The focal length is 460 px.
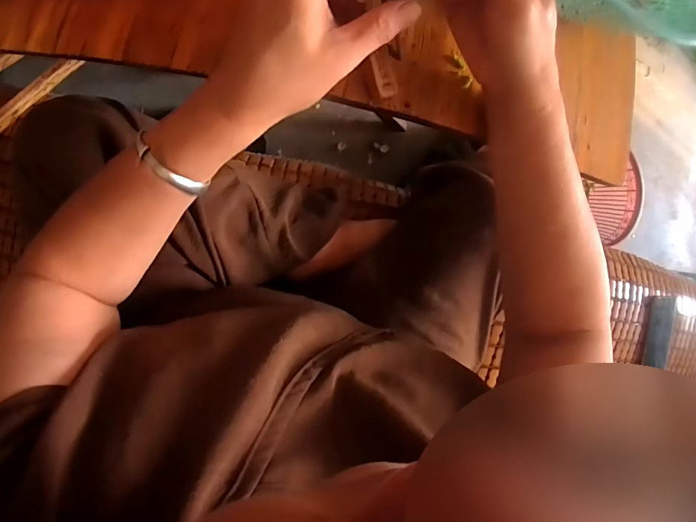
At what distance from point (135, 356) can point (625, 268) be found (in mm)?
725

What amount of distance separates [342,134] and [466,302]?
23.57 inches

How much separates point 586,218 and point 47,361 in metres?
0.385

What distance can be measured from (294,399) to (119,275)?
159mm

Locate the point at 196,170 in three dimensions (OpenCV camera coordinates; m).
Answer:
(-0.094, -0.056, 0.270)

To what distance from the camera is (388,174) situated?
0.973 metres

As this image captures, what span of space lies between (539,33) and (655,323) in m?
0.655

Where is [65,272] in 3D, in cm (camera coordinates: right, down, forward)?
(-19.9, 1.0, 27.9)

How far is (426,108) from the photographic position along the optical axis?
0.329 meters

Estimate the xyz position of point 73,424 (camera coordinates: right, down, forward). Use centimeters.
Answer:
(-13.8, 8.6, 19.2)

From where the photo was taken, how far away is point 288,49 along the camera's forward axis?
0.777 feet

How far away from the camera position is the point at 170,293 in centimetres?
45.4

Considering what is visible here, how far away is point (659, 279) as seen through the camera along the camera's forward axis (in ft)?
2.274

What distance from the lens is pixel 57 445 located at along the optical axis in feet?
0.581

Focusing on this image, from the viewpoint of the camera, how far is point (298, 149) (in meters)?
0.946

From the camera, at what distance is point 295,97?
25.5 centimetres

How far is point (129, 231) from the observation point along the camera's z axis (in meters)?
0.279
